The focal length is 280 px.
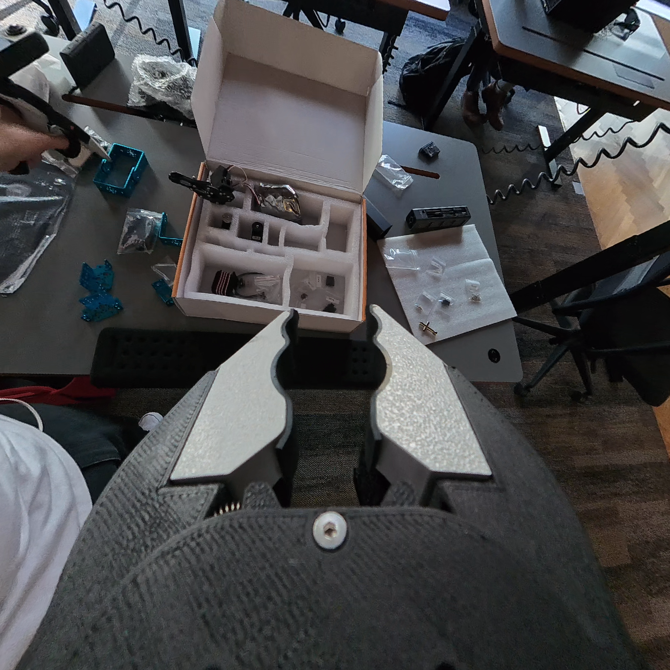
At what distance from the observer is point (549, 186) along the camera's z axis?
2.07m

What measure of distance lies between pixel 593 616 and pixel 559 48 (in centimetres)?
208.9

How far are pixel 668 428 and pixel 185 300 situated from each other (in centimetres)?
265.1

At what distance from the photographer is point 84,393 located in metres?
0.91

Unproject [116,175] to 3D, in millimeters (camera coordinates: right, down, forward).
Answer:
(-449, -328, 578)

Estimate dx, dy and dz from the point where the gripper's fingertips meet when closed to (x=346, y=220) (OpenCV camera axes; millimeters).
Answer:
(28, -249, 491)

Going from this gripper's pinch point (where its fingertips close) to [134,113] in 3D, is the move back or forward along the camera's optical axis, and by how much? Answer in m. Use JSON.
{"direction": "forward", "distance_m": 0.492}

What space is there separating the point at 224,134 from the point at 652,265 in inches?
61.56

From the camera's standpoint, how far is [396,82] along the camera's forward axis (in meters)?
1.97

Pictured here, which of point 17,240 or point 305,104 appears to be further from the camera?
point 305,104

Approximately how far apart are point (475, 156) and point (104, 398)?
151.8 centimetres

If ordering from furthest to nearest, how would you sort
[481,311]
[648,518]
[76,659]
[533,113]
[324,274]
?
1. [533,113]
2. [648,518]
3. [481,311]
4. [324,274]
5. [76,659]

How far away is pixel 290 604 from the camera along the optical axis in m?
0.04

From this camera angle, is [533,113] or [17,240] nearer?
[17,240]

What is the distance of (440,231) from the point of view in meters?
0.75

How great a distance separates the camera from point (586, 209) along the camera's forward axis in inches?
82.87

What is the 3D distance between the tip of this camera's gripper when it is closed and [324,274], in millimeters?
482

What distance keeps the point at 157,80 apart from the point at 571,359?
2192 millimetres

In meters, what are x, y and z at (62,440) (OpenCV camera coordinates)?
(-0.393, 0.152, 0.405)

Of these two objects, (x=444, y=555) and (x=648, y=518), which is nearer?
(x=444, y=555)

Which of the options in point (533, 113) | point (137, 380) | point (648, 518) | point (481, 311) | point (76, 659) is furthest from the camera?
point (533, 113)

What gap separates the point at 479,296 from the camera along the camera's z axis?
0.72m

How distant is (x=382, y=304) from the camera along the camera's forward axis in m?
0.65

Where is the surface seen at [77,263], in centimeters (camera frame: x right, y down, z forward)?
(-47.1, -13.0, 51.4)

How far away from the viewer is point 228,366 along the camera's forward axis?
9.5 cm

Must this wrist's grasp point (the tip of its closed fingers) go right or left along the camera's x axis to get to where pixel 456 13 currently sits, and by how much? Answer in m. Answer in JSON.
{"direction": "right", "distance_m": 1.031}

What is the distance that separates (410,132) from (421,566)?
1.04 meters
